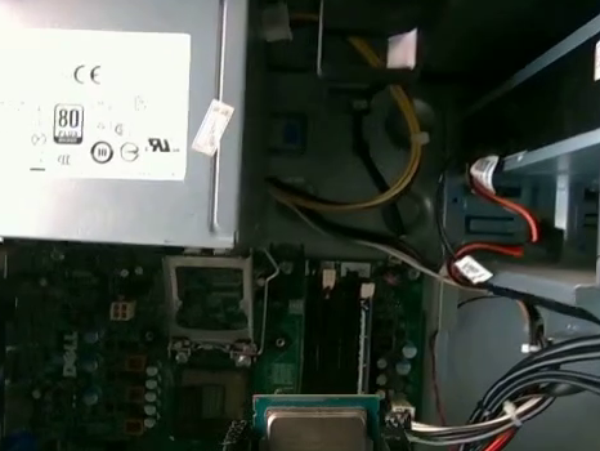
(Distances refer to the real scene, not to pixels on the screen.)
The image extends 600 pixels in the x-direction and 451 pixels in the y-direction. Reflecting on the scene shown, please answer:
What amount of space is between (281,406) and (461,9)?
14.3 cm

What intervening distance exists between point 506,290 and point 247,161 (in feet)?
0.433

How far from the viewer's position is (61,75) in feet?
0.491

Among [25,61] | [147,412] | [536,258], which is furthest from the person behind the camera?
[147,412]

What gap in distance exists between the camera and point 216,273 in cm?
29.0

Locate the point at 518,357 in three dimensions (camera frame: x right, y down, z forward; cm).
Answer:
(13.1, 7.9, 30.6)

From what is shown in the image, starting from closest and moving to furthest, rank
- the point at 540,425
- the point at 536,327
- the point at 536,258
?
the point at 536,258, the point at 536,327, the point at 540,425

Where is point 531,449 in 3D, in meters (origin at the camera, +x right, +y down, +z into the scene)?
(0.145, 0.140, 0.317)

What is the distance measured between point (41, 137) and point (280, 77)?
17.7 cm

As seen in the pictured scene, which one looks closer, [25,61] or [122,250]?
[25,61]

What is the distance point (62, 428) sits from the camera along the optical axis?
0.942 ft

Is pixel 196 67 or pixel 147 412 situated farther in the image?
pixel 147 412

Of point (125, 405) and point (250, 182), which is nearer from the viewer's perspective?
point (250, 182)

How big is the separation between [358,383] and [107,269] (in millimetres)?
155

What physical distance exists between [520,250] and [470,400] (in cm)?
12.5

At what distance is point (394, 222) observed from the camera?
0.991ft

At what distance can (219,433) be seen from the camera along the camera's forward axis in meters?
0.287

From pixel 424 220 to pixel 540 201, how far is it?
0.067 m

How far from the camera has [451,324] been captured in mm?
298

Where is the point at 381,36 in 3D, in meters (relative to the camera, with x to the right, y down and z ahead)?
(0.025, -0.057, 0.155)

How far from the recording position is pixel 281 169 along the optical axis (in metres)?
0.301

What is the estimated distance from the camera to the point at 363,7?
152 mm

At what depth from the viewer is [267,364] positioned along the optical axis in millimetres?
290
